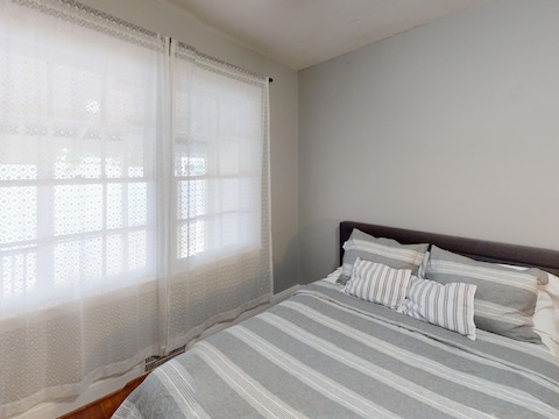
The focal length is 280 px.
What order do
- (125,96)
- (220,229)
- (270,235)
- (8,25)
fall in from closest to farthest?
(8,25) → (125,96) → (220,229) → (270,235)

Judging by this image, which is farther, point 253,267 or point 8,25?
point 253,267

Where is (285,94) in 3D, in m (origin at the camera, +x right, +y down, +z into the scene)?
(0.06, -1.19, 2.94)

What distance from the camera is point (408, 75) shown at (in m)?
2.30

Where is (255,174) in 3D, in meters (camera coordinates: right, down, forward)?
(-0.22, -0.32, 2.55)

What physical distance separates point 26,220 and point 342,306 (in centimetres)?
180

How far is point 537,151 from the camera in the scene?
1.82 meters

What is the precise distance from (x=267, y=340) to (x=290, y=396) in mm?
369

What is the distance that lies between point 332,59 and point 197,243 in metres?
2.14

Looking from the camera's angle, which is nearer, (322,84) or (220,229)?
(220,229)

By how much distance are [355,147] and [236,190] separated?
1168mm

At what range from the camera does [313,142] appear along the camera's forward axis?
9.71 ft

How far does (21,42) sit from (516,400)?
2.59 metres

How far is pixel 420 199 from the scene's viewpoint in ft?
7.52

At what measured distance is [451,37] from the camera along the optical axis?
2.09 meters

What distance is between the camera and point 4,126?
1.28m

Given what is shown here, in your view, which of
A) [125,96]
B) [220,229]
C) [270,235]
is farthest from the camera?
[270,235]

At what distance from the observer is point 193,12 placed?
2.00m

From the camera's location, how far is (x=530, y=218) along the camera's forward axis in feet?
6.11

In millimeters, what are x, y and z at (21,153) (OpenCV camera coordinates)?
(-1245, -272, 1328)

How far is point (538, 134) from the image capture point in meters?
1.82

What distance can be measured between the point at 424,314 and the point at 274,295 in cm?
159

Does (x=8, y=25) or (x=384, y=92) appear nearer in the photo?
(x=8, y=25)
